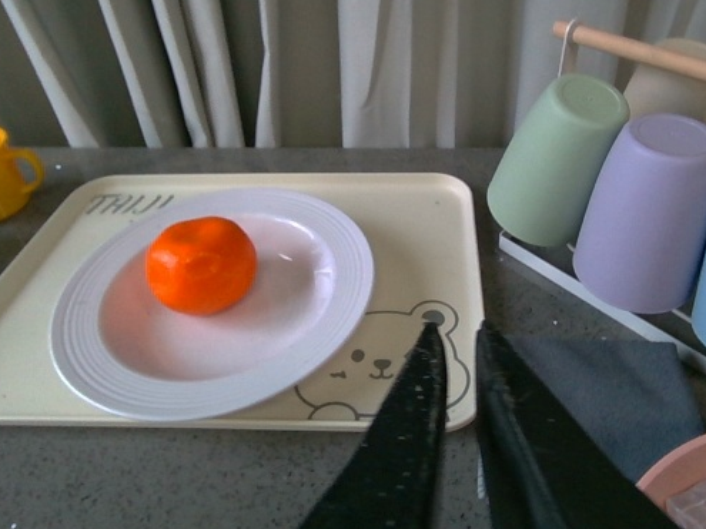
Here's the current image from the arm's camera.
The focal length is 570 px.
If you use the orange at column 201, row 261 as a reference, is the grey cloth at column 626, row 389 on the left or the right in the photo? Answer: Right
if the fingers only open to 10 cm, is the orange at column 201, row 261 narrow enough for them? True or false? Answer: True
Does the plate at column 144, row 361 have to shift right or left so it's in the horizontal middle of the photo? Answer: Right
The direction from the orange at column 201, row 261 to the plate at column 144, row 361 in the image: down or up? Answer: Down
